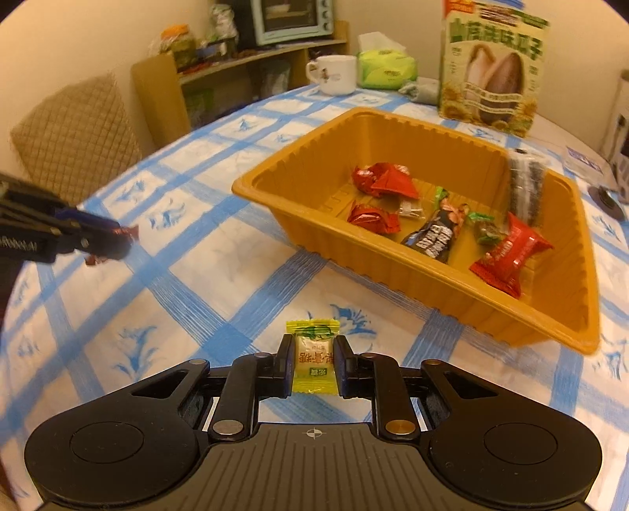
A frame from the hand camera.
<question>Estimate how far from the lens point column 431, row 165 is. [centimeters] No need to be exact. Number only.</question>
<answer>30</answer>
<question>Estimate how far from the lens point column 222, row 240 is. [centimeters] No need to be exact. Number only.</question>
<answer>27</answer>
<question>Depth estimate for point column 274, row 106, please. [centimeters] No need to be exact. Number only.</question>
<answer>52</answer>
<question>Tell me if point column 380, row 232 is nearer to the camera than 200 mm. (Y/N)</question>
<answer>N</answer>
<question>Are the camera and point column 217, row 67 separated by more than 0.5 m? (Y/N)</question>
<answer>Y</answer>
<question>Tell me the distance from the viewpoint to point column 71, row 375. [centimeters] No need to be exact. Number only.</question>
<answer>18</answer>
